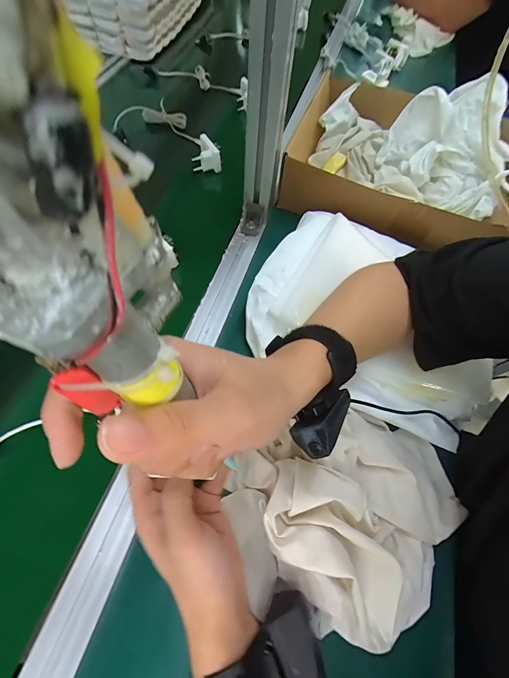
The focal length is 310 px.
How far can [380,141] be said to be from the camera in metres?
0.56

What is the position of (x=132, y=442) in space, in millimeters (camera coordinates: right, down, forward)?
(-44, 38, 114)

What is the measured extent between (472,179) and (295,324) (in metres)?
0.37

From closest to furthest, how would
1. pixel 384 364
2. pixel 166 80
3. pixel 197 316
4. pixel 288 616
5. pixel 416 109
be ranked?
pixel 288 616
pixel 384 364
pixel 197 316
pixel 416 109
pixel 166 80

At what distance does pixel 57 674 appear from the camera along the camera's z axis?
0.26 meters

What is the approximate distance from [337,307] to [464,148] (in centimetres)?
35.2

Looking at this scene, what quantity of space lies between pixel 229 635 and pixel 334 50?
3.806 ft

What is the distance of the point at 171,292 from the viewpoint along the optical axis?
125 mm

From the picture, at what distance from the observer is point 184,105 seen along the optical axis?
0.76 meters

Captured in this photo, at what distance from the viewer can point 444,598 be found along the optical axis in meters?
0.29

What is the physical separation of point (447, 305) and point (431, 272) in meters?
0.04

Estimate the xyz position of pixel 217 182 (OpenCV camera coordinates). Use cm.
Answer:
(-6.8, -29.0, 58.3)

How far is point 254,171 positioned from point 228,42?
2.412ft

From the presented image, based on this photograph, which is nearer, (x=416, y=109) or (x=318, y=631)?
(x=318, y=631)

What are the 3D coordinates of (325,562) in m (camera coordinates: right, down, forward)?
(0.055, 0.173, 0.244)

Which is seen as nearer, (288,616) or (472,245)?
(288,616)

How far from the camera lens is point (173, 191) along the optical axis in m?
0.71

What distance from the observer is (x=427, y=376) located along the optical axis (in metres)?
0.34

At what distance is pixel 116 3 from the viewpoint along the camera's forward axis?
0.67 m

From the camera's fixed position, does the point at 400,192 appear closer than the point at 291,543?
No

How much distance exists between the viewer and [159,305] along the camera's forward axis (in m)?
0.12

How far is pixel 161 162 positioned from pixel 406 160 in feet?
1.59

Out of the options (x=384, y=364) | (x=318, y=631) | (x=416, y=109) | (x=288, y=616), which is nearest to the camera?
(x=288, y=616)
